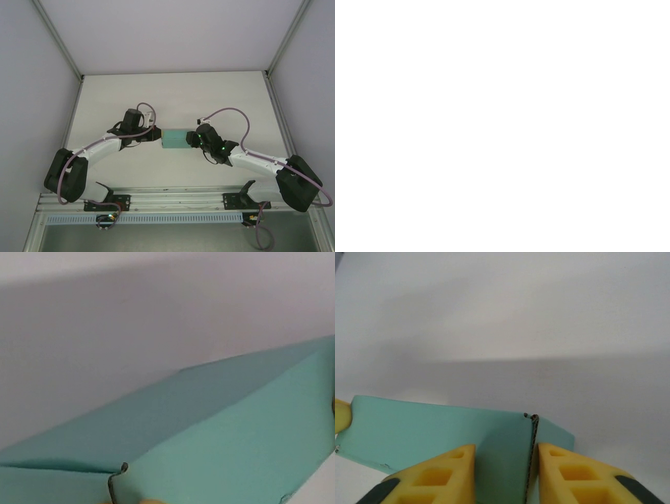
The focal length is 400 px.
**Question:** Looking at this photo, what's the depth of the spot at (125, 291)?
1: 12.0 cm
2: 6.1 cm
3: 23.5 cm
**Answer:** 3: 23.5 cm

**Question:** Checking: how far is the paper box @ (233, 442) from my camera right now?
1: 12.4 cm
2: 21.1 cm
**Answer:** 1: 12.4 cm

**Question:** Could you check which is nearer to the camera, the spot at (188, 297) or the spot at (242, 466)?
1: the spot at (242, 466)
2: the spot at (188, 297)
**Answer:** 1: the spot at (242, 466)

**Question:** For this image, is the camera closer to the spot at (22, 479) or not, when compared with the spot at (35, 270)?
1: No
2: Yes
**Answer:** 2: Yes

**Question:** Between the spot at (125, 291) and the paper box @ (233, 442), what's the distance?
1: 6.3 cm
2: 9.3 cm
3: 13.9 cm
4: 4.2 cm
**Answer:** 3: 13.9 cm

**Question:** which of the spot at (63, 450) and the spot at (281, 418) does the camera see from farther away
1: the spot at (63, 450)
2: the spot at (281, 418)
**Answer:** 2: the spot at (281, 418)

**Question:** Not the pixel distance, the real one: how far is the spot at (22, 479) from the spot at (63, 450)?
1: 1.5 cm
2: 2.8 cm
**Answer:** 1: 1.5 cm

